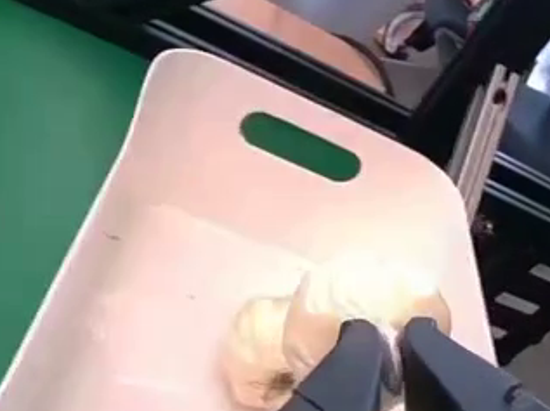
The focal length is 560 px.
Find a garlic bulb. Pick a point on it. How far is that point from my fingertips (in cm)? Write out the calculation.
Where the fingertips would meet: pixel (384, 354), depth: about 11.0 cm
Garlic bulb: pixel (255, 365), depth: about 20.6 cm
Forward = object depth - fingertip depth = 20.6 - 11.0 = 9.6 cm
Right of the fingertips: about -3.8 cm
Down from the fingertips: about 2.1 cm
Distance = sqrt(forward^2 + right^2 + down^2) = sqrt(9.6^2 + (-3.8)^2 + 2.1^2) = 10.5 cm
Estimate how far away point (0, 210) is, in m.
0.23
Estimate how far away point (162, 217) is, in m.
0.27
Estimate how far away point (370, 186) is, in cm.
26.7
